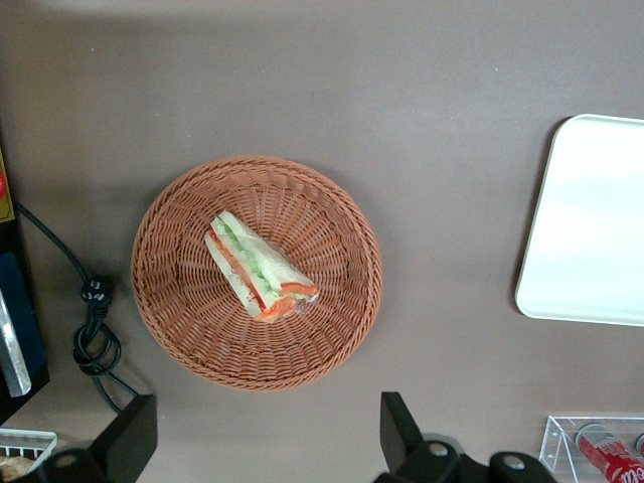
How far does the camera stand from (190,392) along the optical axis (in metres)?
0.56

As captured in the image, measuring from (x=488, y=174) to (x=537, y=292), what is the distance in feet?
0.59

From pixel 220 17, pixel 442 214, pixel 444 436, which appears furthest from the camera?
pixel 444 436

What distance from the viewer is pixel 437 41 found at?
44.6cm

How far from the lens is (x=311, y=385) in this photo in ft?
1.83

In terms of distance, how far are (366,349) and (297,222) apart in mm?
208

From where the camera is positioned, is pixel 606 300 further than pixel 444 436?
No

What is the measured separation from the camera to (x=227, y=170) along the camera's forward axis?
0.42 m

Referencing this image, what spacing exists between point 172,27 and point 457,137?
13.93 inches

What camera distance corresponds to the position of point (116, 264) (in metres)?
0.51

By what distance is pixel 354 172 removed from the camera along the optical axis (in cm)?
48.3

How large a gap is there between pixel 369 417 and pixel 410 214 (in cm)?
30.7

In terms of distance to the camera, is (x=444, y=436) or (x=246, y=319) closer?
(x=246, y=319)

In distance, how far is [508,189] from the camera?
1.618 feet

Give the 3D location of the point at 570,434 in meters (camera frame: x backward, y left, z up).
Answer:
(-0.591, -0.374, -0.286)

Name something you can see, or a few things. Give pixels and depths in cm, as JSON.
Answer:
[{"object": "basket", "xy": [181, 215], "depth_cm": 46.3}]

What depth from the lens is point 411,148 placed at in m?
0.48

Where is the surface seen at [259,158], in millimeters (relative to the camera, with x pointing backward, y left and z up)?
(-422, 71, 95)
